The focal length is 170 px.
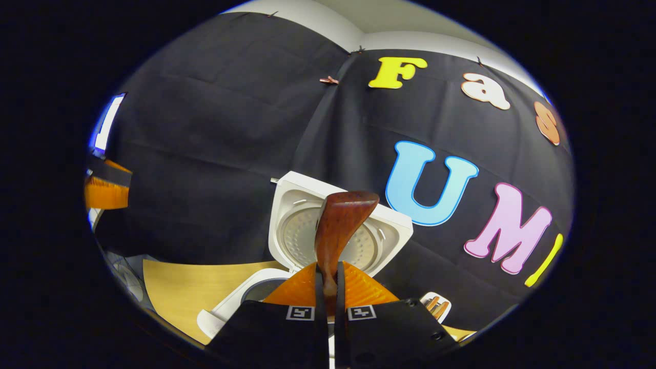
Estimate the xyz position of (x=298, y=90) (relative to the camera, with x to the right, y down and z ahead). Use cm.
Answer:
(-17.9, -64.5, 79.0)

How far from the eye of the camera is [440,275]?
17.09 inches

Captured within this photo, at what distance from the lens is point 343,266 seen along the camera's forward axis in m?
0.114

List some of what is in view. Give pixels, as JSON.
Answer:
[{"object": "chopstick holder", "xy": [435, 303]}]

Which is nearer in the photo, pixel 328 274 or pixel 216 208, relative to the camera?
pixel 328 274

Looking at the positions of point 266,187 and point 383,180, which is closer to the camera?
point 383,180

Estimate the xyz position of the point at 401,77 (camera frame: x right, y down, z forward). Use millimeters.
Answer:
(346, -597, 550)

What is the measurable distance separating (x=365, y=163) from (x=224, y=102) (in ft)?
2.591

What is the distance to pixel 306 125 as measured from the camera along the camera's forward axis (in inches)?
31.64

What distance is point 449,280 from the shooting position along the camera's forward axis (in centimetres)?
40.3

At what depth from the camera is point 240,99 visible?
0.656 metres

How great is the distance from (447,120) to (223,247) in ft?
4.726

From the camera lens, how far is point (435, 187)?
1.702 ft

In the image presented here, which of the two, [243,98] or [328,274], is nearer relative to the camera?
[328,274]

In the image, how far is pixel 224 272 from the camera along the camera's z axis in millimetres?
481

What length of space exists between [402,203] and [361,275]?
542mm

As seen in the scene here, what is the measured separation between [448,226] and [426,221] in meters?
0.092

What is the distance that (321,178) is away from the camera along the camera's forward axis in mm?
757
